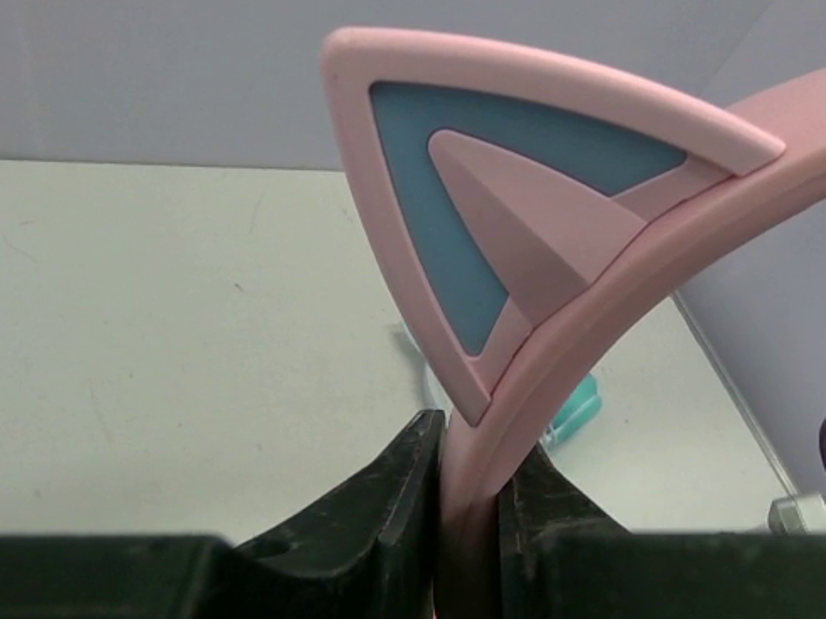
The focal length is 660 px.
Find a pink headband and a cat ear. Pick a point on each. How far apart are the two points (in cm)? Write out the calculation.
Pink headband: at (476, 500), depth ≈ 10.4 cm
Cat ear: at (493, 228), depth ≈ 8.5 cm
Gap in the image plane ≈ 3.9 cm
Depth gap = 10.4 - 8.5 = 1.9 cm
Straight-line distance = sqrt(gap in the image plane^2 + depth gap^2) = sqrt(3.9^2 + 1.9^2) = 4.3 cm
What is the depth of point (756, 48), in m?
0.890
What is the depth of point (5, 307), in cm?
56.8
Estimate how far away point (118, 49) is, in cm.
60.3
